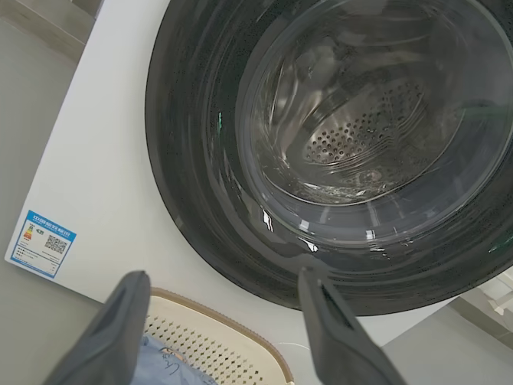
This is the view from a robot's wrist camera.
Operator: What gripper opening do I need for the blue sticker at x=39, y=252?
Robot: about 0.065 metres
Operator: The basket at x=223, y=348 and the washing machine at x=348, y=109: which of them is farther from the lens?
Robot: the basket
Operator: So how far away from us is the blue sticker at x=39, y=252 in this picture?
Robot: about 0.525 metres
